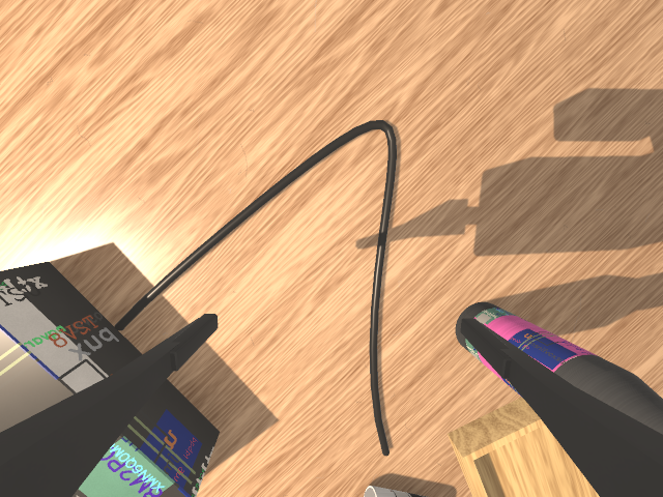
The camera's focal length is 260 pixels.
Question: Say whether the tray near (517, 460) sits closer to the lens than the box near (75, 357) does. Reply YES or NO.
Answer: NO

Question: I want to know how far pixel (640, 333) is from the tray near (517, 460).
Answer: 174mm

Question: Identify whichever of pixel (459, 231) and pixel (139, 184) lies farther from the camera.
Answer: pixel (459, 231)

